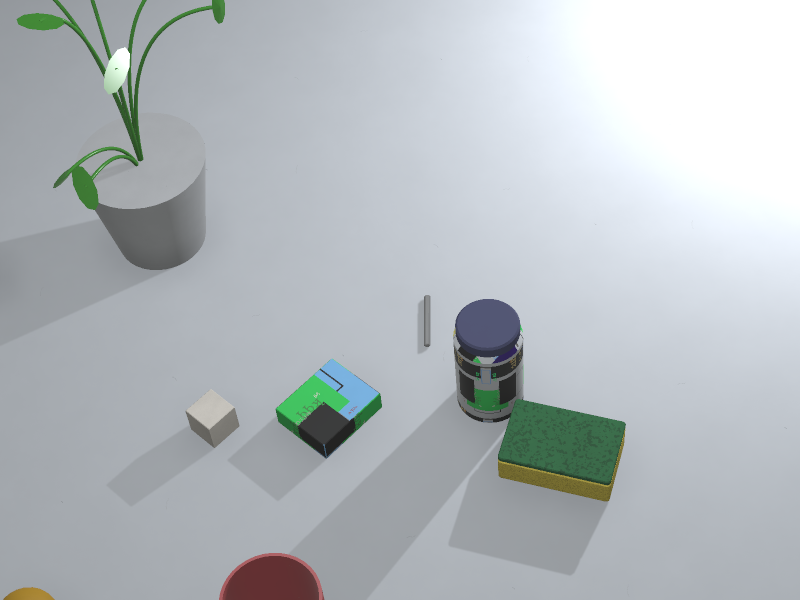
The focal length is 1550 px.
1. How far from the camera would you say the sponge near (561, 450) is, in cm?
151 centimetres
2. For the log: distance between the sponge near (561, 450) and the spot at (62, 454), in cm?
51 centimetres
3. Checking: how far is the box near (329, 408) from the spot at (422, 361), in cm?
12 centimetres
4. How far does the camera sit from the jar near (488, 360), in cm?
149 centimetres
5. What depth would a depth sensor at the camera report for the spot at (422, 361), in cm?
163 centimetres
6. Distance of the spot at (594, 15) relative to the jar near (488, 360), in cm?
64 centimetres
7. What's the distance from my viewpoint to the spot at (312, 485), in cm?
155 centimetres
